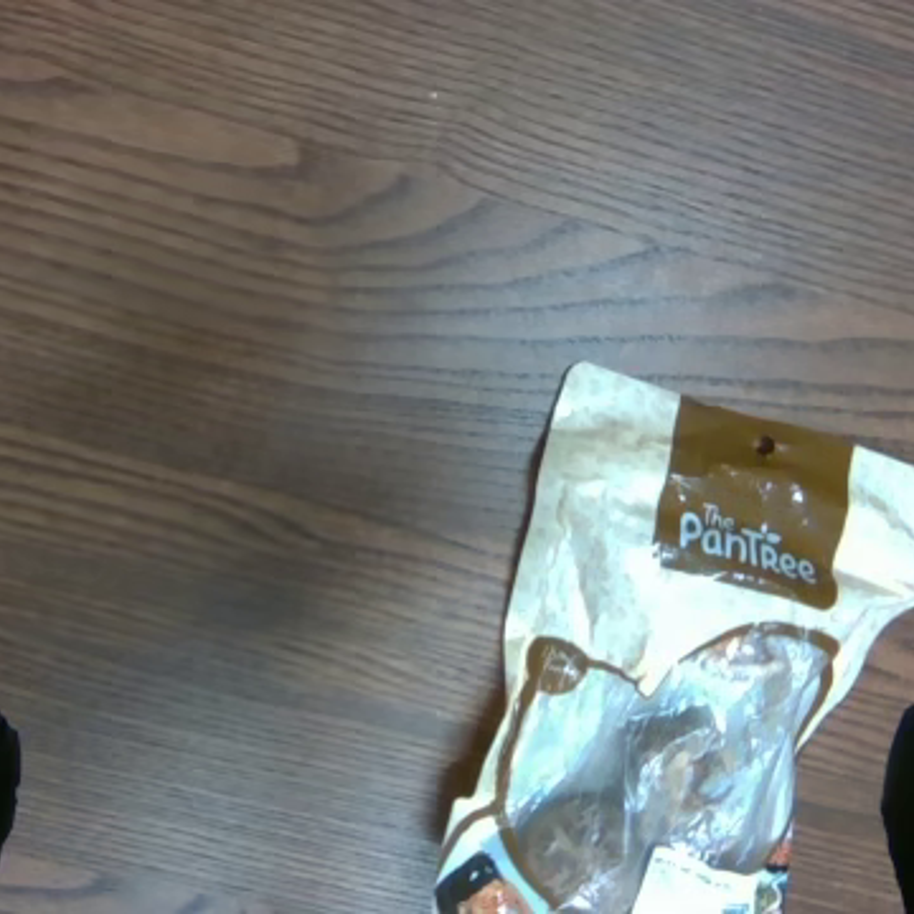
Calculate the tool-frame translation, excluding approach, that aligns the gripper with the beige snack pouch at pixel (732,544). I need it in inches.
Right 4.1 in, down 3.2 in
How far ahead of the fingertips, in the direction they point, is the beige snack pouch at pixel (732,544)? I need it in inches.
Approximately 6.9 in
